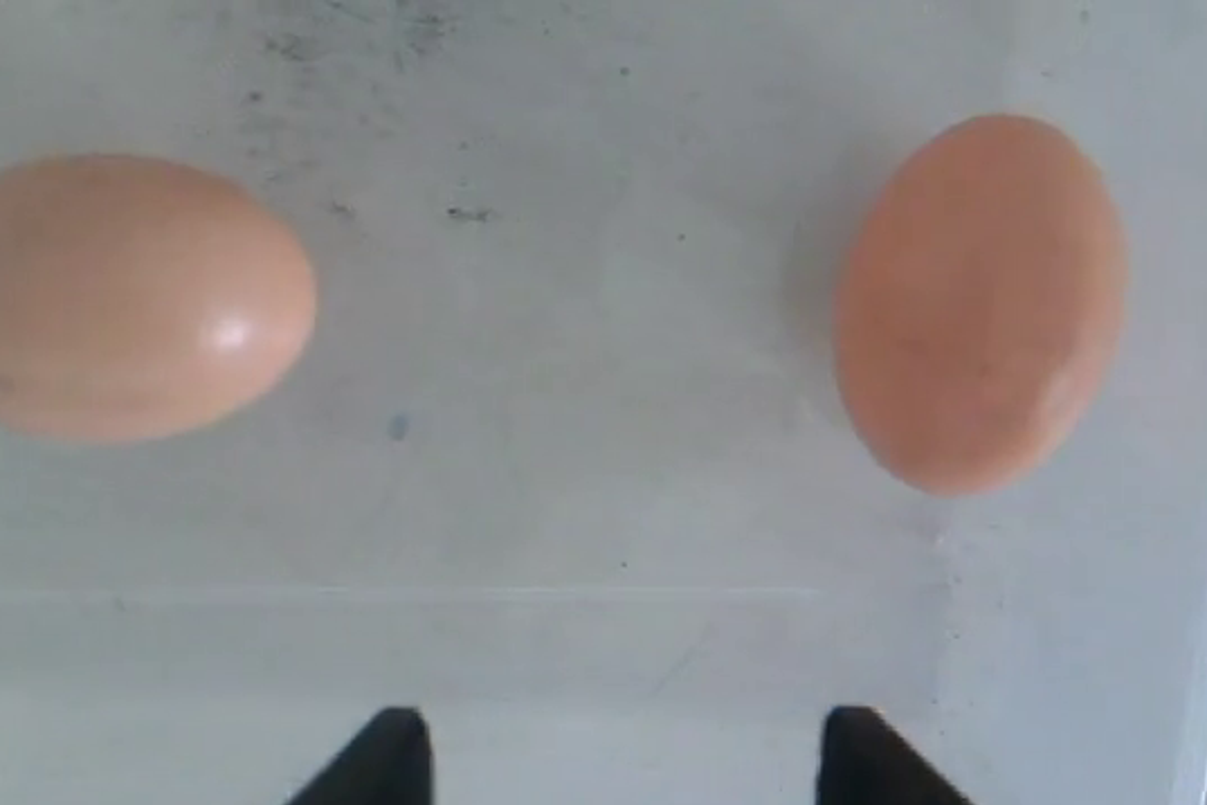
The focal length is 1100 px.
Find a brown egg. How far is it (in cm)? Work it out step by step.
Pixel: (115, 297)
Edges: (118, 156), (118, 439)
Size in pixels = 439 - 156 = 283 px
True size ~ 3.9 cm
Distance from the camera = focal length * true size / size in pixels = 1100 * 3.9 / 283 = 15.2 cm
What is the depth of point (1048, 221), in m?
0.16
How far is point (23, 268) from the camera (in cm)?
14.3
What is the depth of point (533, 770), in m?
0.22
